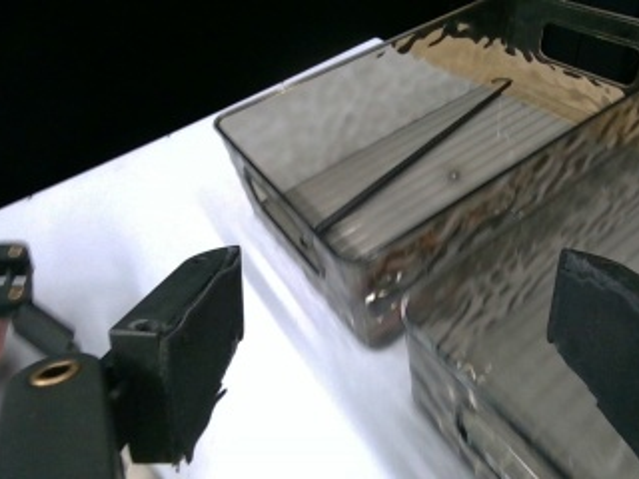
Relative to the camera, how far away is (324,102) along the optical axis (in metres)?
0.305

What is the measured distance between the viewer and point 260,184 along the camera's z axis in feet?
0.777

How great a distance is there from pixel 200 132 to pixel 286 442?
29.9 centimetres

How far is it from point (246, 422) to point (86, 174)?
0.288 meters

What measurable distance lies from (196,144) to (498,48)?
27.8 cm

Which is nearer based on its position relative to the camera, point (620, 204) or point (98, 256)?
point (620, 204)

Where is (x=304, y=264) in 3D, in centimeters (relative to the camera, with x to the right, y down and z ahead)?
(-0.8, 1.4, 24.6)

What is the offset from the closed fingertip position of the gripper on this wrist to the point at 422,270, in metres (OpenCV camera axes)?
(0.030, 0.008, 0.088)

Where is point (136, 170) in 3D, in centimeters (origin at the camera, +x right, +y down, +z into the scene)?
(-15.8, -6.0, 38.9)

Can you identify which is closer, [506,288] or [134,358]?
[134,358]

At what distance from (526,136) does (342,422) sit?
0.809 feet

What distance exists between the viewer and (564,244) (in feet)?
0.711

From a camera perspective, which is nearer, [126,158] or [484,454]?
[484,454]

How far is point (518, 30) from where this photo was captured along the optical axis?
0.343 metres

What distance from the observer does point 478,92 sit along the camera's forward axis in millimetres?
367

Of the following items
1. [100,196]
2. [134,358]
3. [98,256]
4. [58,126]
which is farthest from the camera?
[58,126]

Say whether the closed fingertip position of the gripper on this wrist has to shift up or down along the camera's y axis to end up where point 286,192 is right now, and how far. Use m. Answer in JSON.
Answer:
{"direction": "up", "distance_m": 0.042}

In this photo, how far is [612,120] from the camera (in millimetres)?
218

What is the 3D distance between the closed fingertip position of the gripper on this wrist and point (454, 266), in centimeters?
6.1

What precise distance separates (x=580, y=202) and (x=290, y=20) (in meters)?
0.562

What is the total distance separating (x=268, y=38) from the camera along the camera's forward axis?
632 mm

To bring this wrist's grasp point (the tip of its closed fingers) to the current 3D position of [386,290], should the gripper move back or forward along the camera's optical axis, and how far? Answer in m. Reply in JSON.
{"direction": "forward", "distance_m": 0.083}

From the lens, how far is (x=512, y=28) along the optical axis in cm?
34.6

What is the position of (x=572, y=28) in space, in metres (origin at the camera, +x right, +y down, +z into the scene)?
(0.184, -0.154, 0.300)

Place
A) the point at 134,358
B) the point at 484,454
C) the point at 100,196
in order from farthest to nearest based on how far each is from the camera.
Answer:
the point at 100,196
the point at 484,454
the point at 134,358

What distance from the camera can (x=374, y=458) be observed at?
193mm

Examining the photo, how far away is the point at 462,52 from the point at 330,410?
0.967 feet
